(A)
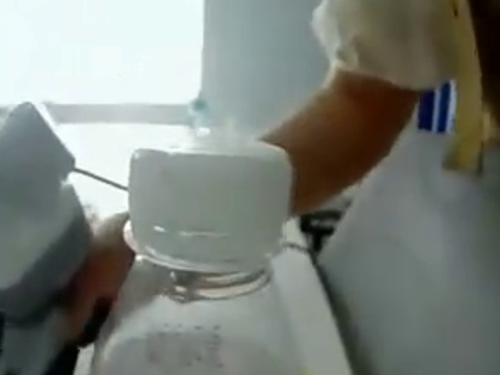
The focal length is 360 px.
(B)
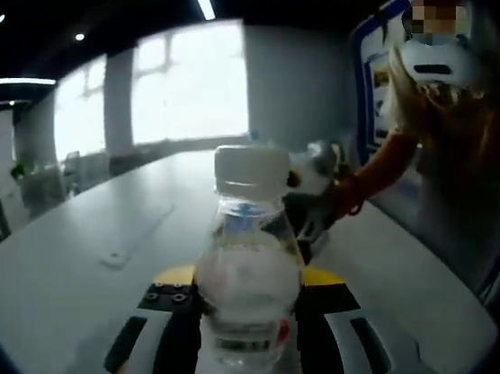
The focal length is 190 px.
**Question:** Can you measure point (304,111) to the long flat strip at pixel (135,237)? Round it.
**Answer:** 245 cm

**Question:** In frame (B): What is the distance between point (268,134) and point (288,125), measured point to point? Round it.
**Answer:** 30 cm

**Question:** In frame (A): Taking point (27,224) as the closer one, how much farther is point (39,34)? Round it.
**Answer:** 209 cm

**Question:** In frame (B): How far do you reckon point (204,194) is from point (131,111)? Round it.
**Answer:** 261 cm

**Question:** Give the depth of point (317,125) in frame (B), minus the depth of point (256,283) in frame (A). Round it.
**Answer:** 227 cm

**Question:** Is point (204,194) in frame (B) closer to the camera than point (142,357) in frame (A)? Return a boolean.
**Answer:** false

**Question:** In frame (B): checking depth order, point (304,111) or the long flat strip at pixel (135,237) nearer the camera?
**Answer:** the long flat strip at pixel (135,237)

